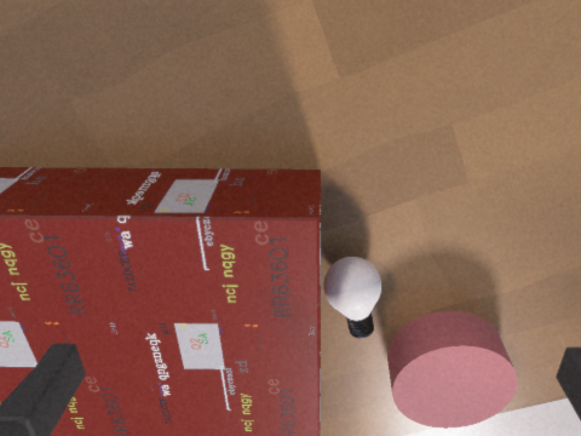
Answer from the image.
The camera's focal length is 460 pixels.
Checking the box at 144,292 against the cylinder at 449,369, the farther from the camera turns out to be the cylinder.
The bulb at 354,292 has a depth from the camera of 18.6 cm.
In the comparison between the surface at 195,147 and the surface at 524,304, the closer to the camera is the surface at 195,147.
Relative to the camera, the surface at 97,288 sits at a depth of 17.3 cm.
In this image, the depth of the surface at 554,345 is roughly 22.5 cm.
